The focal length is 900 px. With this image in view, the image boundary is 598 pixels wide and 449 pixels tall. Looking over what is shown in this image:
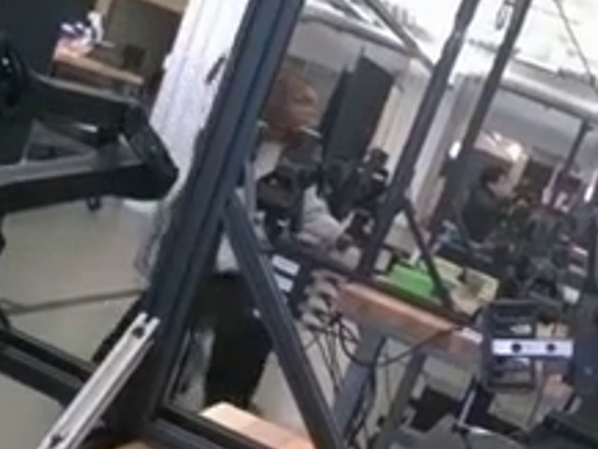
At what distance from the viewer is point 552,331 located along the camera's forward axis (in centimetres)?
54.9

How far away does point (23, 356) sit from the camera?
0.912 meters

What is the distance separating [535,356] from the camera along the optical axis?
0.552m

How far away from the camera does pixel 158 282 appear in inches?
33.70

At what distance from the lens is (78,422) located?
79.0 centimetres
